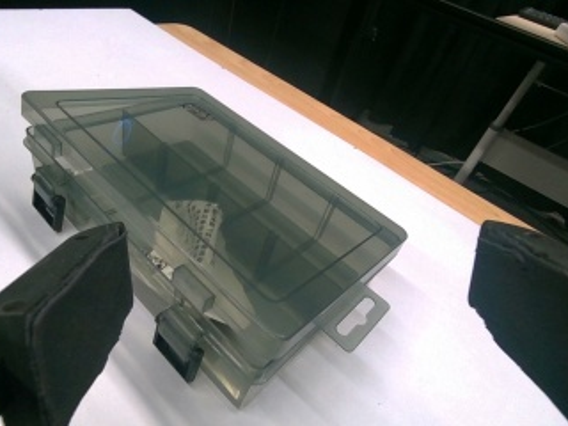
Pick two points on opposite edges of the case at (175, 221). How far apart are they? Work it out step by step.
Actual span: about 21.2 cm
Opposite edges: (25, 118), (355, 346)
Apparent span = sqrt((355 - 25)^2 + (346 - 118)^2) = 401 px
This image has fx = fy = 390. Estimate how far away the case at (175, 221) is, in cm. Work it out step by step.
Depth = focal length * actual span / apparent span = 390 * 21.2 / 401 = 20.6 cm
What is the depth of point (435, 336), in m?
0.239
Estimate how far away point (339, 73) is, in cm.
145.4
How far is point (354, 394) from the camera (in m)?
0.196
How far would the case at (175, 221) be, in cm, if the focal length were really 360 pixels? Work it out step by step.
Depth = focal length * actual span / apparent span = 360 * 21.2 / 401 = 19.0 cm
